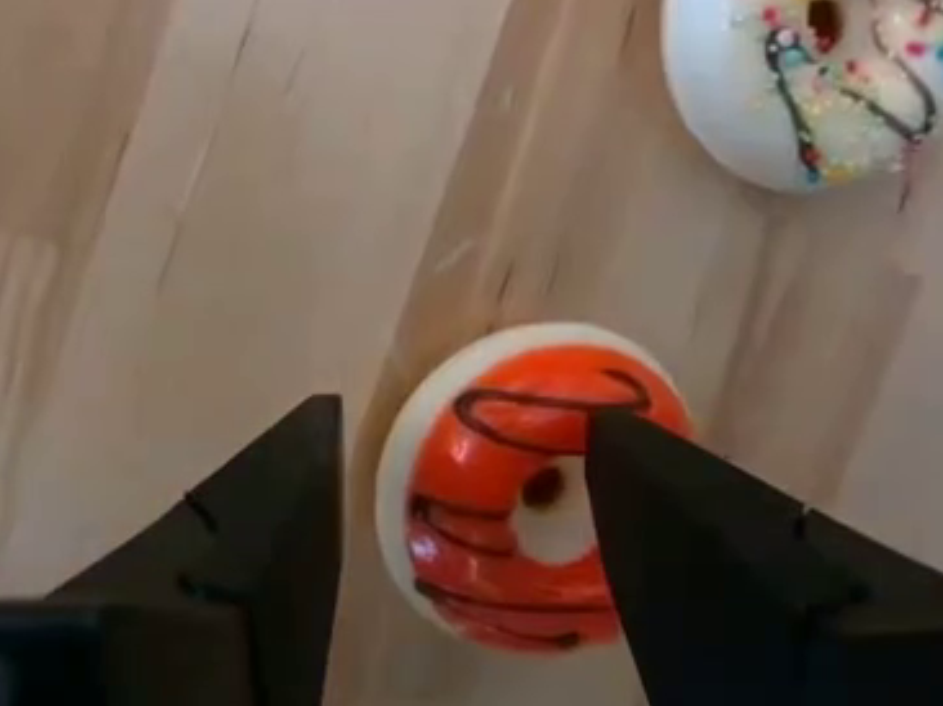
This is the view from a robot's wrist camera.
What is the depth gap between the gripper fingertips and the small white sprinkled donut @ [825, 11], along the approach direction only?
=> roughly 3.5 cm
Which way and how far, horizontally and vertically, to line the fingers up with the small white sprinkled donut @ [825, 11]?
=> right 5.4 cm, up 5.2 cm
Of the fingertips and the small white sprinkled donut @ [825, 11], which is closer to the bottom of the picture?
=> the fingertips
